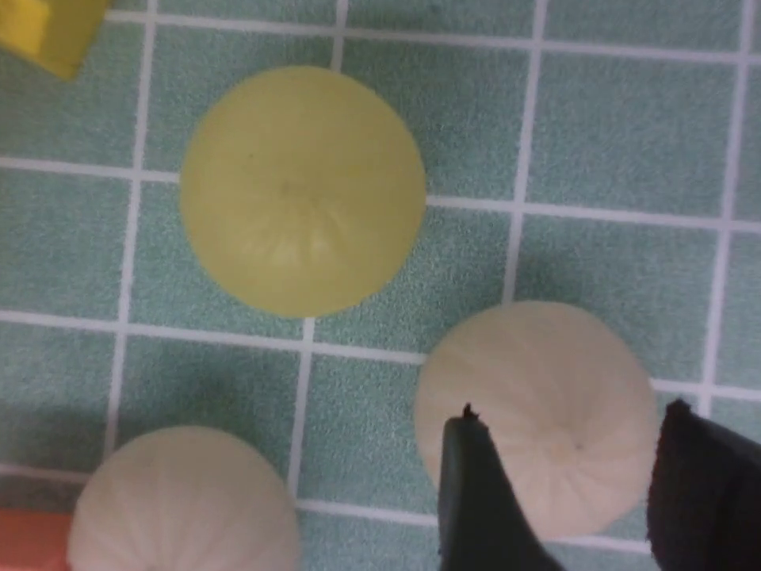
Question: Would the yellow bun go between two walls 3 centimeters apart? (yes/no)
Answer: No.

Question: Estimate the camera's range to the yellow bun. (in centimetres)
Answer: 15 centimeters.

